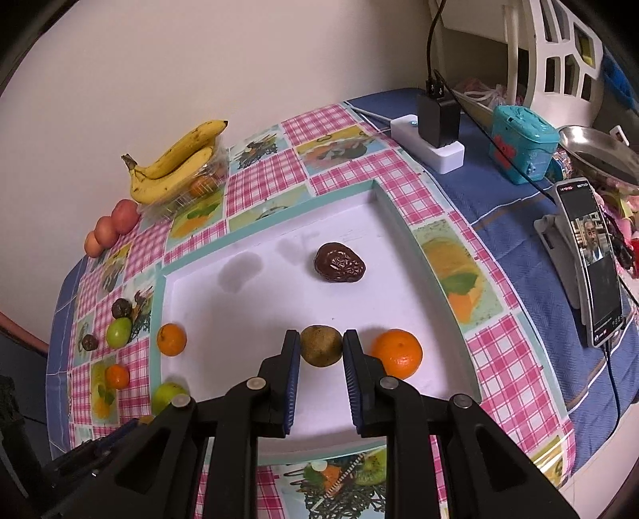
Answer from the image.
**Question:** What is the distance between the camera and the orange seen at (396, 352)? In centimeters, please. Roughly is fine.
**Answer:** ~15 cm

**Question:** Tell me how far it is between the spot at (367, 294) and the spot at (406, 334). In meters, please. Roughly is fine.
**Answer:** ~0.06 m

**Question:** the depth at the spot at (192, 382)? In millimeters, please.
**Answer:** ~216 mm

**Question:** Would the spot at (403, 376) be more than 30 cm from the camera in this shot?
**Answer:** no

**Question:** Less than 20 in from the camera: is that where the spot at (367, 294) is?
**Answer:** yes

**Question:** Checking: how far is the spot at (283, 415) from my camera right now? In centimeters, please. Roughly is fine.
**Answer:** ~7 cm

